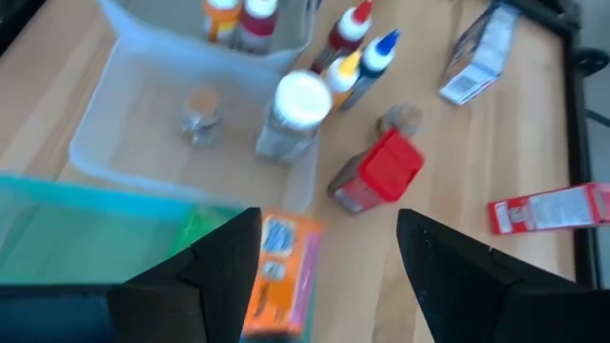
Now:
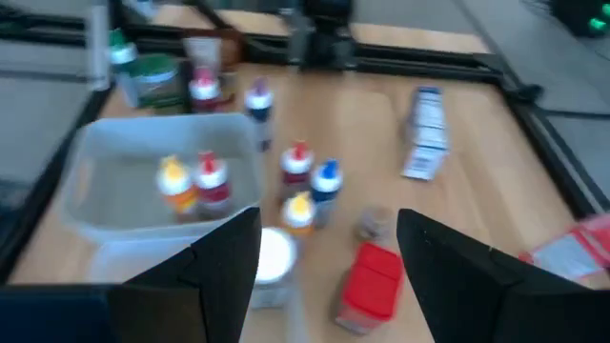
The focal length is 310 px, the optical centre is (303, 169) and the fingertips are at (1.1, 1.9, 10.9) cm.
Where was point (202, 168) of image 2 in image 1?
out of view
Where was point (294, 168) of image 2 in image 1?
[349, 31]
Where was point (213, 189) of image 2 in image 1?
[259, 19]
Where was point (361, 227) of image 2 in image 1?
[386, 121]
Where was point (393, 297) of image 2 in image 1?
[403, 186]
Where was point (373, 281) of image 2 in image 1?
[390, 164]
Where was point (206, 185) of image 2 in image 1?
[254, 11]
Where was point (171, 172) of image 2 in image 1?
out of view
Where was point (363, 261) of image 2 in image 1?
[387, 145]
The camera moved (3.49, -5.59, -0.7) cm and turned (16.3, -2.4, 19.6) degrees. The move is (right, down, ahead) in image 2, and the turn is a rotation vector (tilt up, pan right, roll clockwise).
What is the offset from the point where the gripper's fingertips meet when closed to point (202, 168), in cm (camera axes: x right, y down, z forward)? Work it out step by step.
Same point in image 1: out of view, so can't triangulate
Depth by eye ≈ 30.5 cm
Right of the camera = (x - centre x) * depth / focal length = (202 - 303) * 30.5 / 310 = -9.9 cm
Down from the camera = (y - centre y) * depth / focal length = (168 - 169) * 30.5 / 310 = -0.1 cm
Offset = (right, down, depth) - fingertips = (-9.9, -0.1, 30.5) - (1.1, 1.9, 10.9) = (-11.0, -2.0, 19.6) cm
Between the fingers? no
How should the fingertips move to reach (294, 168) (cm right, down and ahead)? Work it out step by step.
Same point in image 1: (349, 31)
Lens distortion: small
Corrected for the turn = (349, 31) rotated by (-16.3, 2.4, -19.6) degrees = (327, 117)
Disparity in y = 117 - 168 = -51 px
Pixels from centre = 117 - 169 = -52 px
Depth = (focal length * move down - pixels from centre * move ahead) / disparity = (310 * (-5.59) - (-52) * (-0.7)) / (-51) = (-1732.9 - 36.4) / (-51) = -1769.3 / (-51) = 34.7 cm
Right of the camera = (x - centre x) * depth / focal length = (294 - 303) * 34.7 / 310 = -1.0 cm
Down from the camera = (y - centre y) * depth / focal length = (168 - 169) * 34.7 / 310 = -0.1 cm
Offset = (right, down, depth) - fingertips = (-1.0, -0.1, 34.7) - (1.1, 1.9, 10.9) = (-2.1, -2.0, 23.8) cm
Between the fingers? no
